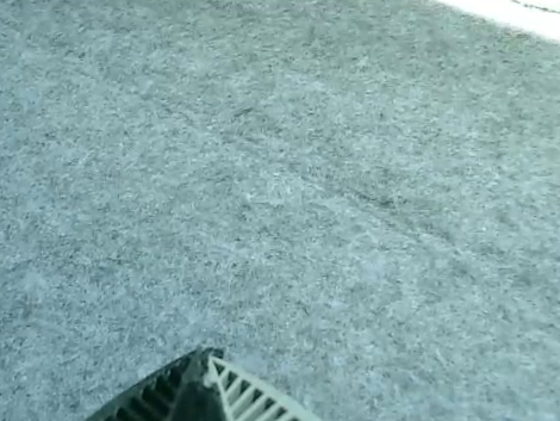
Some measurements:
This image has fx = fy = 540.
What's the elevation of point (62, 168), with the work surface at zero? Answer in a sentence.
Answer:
It's 0.0 in up.
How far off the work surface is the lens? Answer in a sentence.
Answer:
The camera is at 7.3 in.
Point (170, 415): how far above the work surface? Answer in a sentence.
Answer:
It's 3.2 in up.
